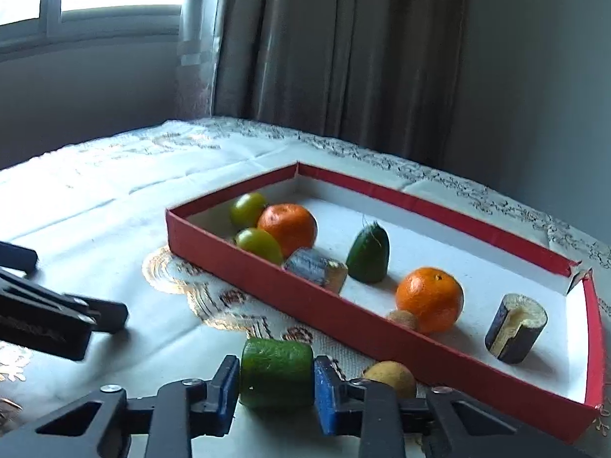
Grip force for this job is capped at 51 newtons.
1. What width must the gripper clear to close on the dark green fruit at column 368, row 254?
approximately 2.9 cm
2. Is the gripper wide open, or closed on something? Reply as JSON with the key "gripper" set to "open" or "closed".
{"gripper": "closed"}
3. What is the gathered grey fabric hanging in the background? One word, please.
Curtain
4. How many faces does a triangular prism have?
A triangular prism has five faces.
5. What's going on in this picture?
A gripper holds a green chunk of produce over a patterned tablecloth, in front of a shallow red-sided box holding several fruits and vegetable pieces.
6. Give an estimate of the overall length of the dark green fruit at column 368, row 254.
approximately 4.6 cm
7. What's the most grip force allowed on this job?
51 newtons
